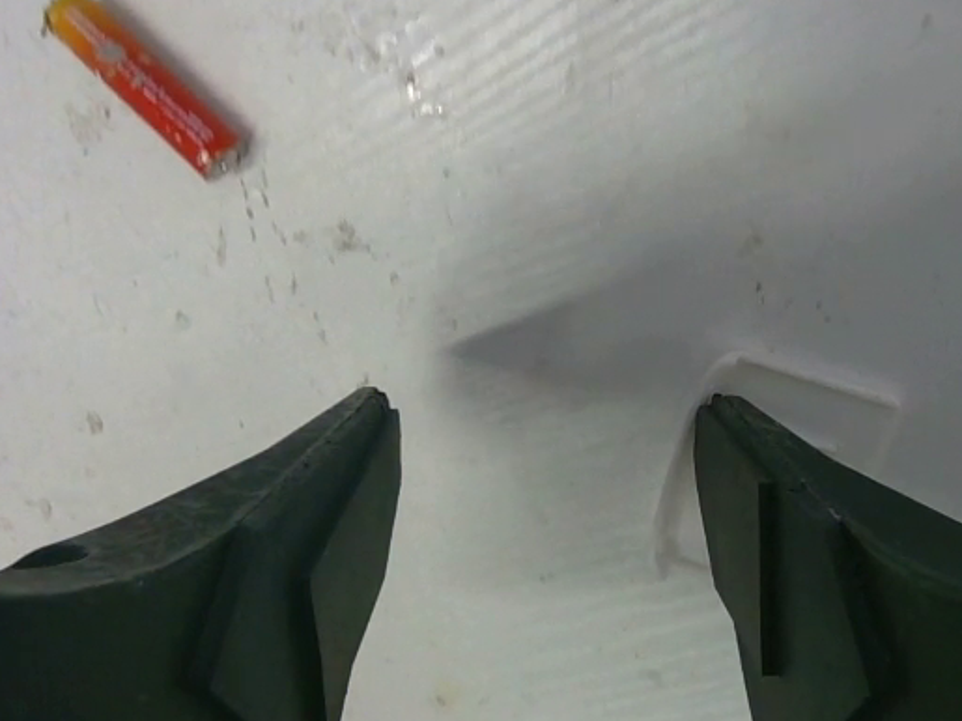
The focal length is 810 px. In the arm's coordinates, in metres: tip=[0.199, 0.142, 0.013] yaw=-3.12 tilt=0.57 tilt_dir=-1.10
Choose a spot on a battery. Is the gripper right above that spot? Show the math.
Battery: at (83, 23)
Going straight down, the gripper lands at: (562, 382)
Offset right in the picture: about -0.091 m
Offset up in the picture: about 0.067 m
Picture right, in the arm's axes = (cos(yaw), sin(yaw)) = (cos(-3.12), sin(-3.12)) = (-1.000, -0.022)
Picture up, in the arm's axes = (-sin(yaw), cos(yaw)) = (0.022, -1.000)
Move = offset right * picture right + offset up * picture up = -0.091 * (-1.000, -0.022) + 0.067 * (0.022, -1.000) = (0.092, -0.065) m
Target = tip + move = (0.199, 0.142) + (0.092, -0.065) = (0.291, 0.077) m
Distance to move = sqrt(0.092^2 + (-0.065)^2) = 0.113 m
Lined up (within 0.02 m)? 0.113 >= 0.02, so no
